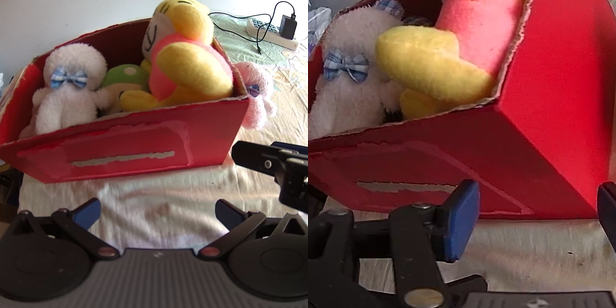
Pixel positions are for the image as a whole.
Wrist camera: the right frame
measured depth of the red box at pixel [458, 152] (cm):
20.6
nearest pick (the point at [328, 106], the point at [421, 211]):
point at [421, 211]
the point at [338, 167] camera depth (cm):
29.3
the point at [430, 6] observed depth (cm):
35.9
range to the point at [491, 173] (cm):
21.8
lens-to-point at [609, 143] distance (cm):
25.8
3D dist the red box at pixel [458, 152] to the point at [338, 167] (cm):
13.1
